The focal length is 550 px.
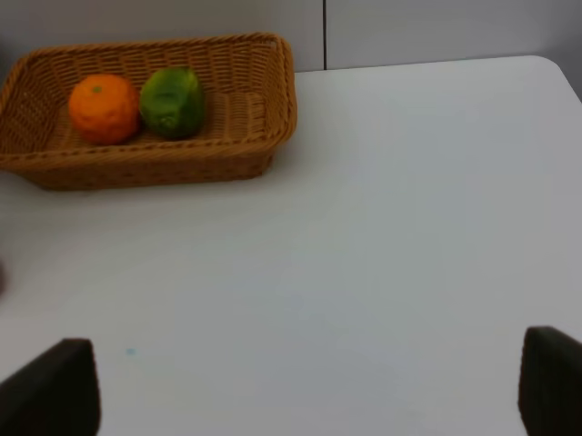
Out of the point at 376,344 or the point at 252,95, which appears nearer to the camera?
the point at 376,344

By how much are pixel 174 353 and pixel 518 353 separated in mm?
252

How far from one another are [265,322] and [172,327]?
0.243 feet

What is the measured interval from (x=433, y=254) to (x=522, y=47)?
12.93 inches

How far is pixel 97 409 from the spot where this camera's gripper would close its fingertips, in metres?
0.048

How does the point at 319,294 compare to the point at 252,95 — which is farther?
the point at 252,95

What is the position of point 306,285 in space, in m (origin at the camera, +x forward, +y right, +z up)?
(0.450, 0.013, -0.052)

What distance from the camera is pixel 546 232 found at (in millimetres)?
468

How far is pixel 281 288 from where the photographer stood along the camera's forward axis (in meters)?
0.450

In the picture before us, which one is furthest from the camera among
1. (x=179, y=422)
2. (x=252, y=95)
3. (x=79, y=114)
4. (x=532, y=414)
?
(x=252, y=95)

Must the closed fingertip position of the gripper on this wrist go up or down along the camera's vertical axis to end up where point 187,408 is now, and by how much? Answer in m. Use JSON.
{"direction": "down", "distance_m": 0.100}

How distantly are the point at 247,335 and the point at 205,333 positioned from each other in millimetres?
33

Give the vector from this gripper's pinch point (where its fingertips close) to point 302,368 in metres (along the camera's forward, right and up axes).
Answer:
(0.281, 0.004, -0.076)

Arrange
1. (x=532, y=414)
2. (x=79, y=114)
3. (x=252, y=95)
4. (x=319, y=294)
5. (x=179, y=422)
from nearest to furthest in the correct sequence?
(x=532, y=414) → (x=179, y=422) → (x=319, y=294) → (x=79, y=114) → (x=252, y=95)

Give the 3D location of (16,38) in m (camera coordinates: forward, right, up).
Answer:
(0.619, -0.305, 0.205)

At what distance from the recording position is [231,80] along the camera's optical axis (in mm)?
618

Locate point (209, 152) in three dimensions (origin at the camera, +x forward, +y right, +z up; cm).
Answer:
(47.3, -6.9, 6.1)

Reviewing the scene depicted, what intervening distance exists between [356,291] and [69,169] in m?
0.279

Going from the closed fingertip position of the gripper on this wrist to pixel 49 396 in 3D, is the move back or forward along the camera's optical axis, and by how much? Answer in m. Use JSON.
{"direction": "back", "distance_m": 0.021}

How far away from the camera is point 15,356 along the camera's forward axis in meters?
0.426

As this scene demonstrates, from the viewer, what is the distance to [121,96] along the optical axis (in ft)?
1.770

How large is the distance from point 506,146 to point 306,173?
0.199m

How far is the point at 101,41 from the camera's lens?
62.4cm

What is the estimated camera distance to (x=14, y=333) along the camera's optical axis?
44.1cm

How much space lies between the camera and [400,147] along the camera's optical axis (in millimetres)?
557

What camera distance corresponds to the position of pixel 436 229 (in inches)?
18.90
